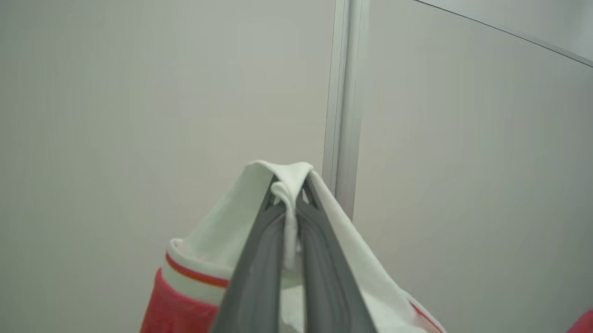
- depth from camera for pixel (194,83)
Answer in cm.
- About 35.7 centimeters from the camera.
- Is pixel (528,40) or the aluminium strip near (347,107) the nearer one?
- The closer one is the aluminium strip near (347,107).
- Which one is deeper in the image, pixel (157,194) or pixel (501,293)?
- Pixel (501,293) lies farther out.
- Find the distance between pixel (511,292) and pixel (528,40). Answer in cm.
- Around 60.8 centimeters, point to point.
